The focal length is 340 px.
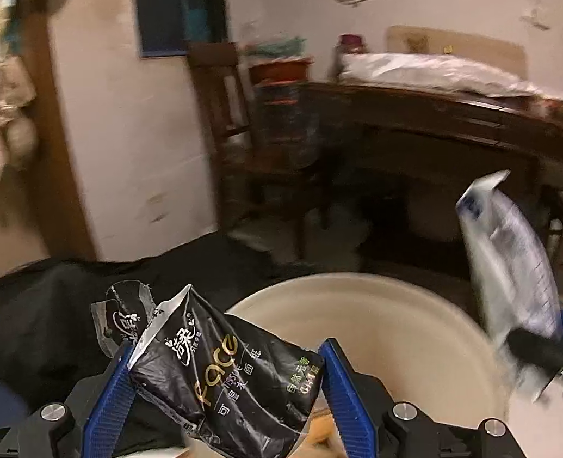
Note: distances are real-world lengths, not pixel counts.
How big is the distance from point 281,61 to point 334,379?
1.628 meters

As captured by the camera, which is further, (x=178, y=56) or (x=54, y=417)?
(x=178, y=56)

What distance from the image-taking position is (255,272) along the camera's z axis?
1083 millimetres

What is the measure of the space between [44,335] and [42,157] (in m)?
0.521

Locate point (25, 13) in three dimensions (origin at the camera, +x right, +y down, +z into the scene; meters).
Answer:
(-0.647, -0.617, 0.561)

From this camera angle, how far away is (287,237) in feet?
5.188

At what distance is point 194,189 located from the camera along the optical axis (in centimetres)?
138.1

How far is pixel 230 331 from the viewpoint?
112 millimetres

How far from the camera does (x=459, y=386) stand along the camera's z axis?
25.4 cm

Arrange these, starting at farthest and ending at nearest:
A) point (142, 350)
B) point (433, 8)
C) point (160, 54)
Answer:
point (433, 8)
point (160, 54)
point (142, 350)

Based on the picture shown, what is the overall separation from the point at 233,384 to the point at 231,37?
75.26 inches

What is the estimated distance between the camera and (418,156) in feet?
2.373

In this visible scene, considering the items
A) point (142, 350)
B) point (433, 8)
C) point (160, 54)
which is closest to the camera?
point (142, 350)

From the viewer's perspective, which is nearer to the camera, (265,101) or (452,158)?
(452,158)

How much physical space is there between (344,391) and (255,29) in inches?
70.03

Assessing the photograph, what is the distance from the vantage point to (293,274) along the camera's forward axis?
3.334 feet

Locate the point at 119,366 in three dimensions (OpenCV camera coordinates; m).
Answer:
(-0.050, 0.043, 0.090)

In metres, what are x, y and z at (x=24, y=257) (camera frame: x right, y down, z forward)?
(-0.903, 0.088, 0.928)

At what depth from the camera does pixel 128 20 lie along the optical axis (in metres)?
0.882

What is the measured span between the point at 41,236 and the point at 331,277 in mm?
1131

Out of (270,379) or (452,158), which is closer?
(270,379)

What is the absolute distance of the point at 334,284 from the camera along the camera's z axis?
32.0cm

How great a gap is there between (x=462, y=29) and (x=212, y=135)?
136.2 centimetres
